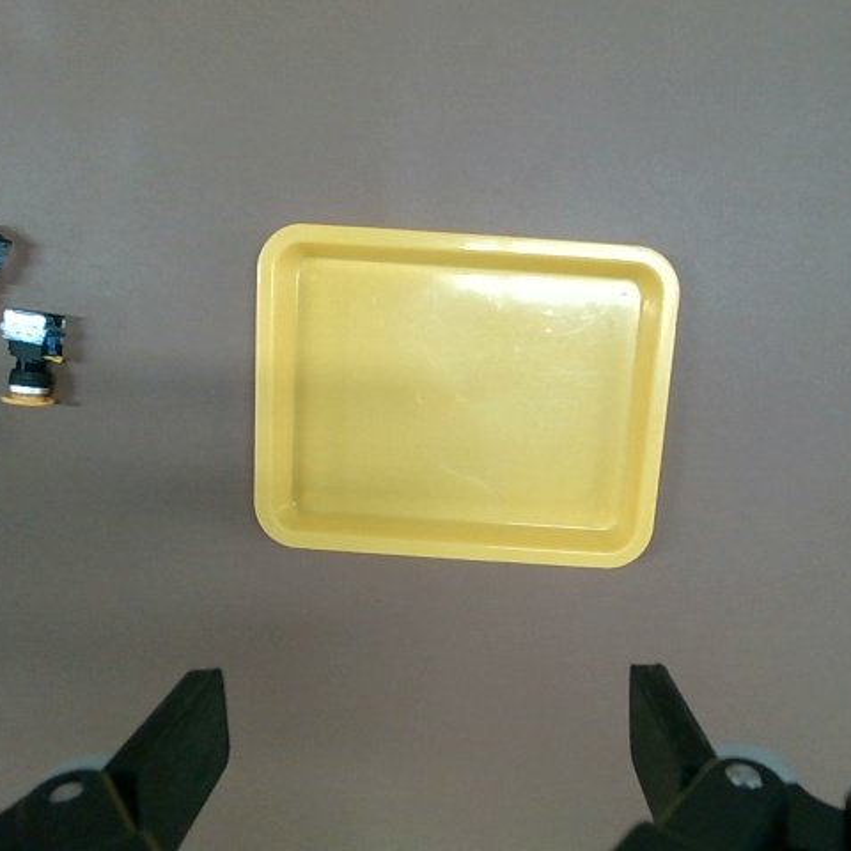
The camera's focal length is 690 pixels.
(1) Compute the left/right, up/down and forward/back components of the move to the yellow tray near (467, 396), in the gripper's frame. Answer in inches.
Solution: 0.4 inches right; 1.5 inches up; 16.7 inches forward.
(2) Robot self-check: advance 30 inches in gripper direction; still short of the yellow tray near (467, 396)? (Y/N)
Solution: N.
